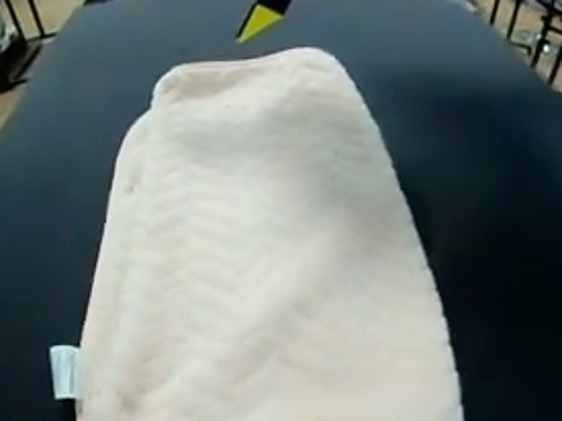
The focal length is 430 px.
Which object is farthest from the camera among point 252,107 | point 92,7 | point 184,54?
point 92,7

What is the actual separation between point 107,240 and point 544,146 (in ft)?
1.448

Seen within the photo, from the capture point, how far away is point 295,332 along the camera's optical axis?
215 millimetres

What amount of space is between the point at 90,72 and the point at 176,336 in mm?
358

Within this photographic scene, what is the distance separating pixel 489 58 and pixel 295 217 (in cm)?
45.9

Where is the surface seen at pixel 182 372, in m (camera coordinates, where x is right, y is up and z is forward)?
(-0.049, -0.083, 0.207)

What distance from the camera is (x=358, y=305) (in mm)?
227

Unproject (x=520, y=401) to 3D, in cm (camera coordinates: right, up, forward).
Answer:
(15.7, -10.6, 22.4)

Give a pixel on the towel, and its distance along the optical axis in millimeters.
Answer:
[274, 289], 234 millimeters

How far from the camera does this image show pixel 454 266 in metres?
0.289

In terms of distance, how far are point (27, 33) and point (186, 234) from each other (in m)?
2.515

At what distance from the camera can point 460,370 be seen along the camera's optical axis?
0.775ft

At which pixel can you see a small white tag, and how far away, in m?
(64,370), 0.207 m

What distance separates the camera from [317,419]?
0.185 m

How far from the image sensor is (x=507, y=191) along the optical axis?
0.351 meters

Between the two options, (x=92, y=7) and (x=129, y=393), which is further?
(x=92, y=7)

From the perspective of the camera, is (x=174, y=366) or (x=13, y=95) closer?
(x=174, y=366)

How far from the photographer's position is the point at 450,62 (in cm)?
50.6

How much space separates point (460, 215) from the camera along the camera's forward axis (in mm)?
323
